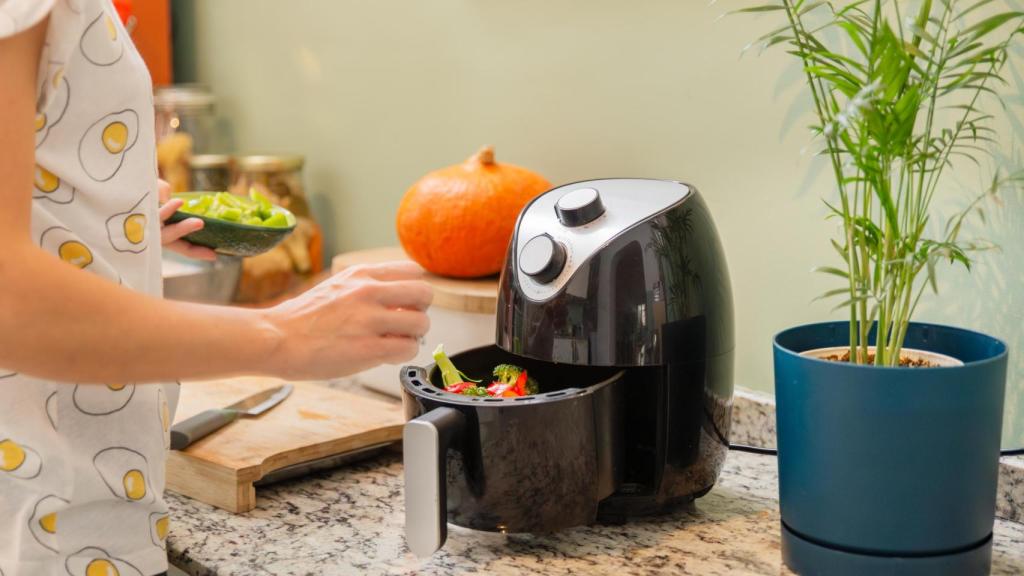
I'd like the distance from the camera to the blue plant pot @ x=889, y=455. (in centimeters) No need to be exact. Approx. 126 cm.
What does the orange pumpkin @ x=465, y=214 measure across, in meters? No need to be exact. Approx. 0.16 m.
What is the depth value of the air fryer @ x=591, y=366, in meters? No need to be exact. Approx. 1.45 m.
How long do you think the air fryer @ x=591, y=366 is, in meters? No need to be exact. Approx. 0.38 m.
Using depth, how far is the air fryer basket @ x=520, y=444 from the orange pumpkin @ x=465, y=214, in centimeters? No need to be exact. Approx. 46 cm.
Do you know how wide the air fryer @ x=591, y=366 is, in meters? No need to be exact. Approx. 0.23 m.
